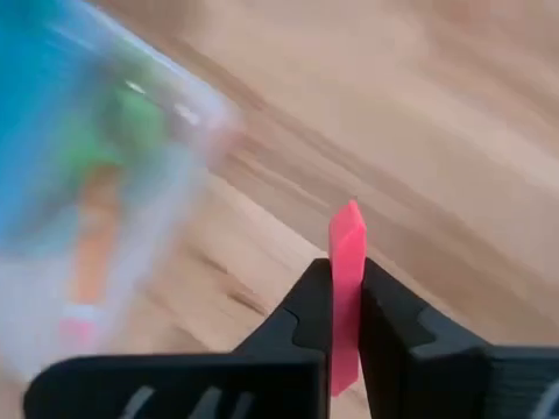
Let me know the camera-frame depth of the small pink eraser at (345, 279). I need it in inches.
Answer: 3.5 inches
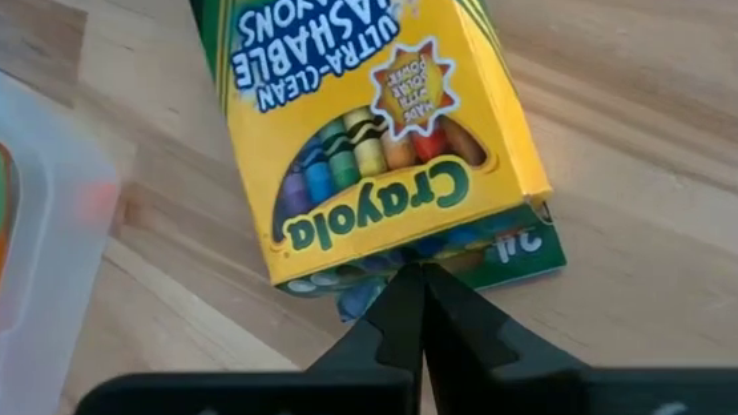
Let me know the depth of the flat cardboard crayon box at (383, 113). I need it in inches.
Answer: 3.8 inches
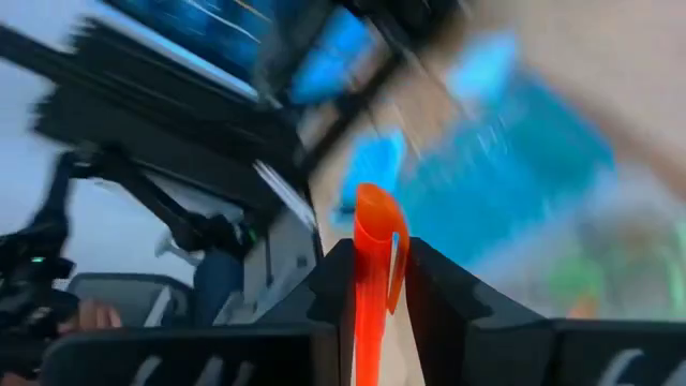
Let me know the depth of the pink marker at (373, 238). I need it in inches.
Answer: 3.9 inches
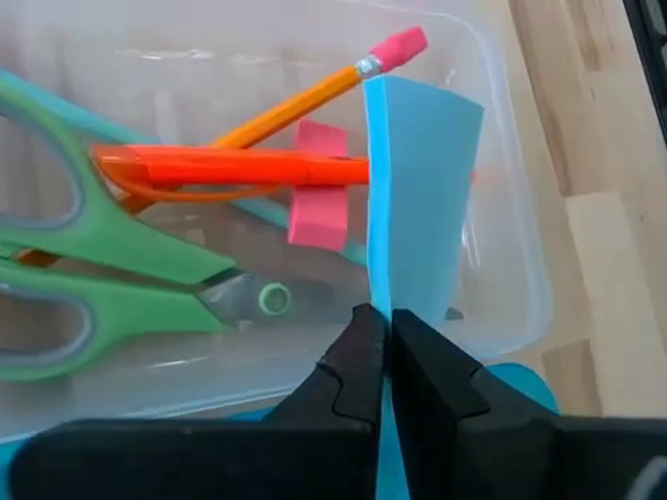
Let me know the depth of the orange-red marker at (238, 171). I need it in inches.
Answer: 5.3 inches
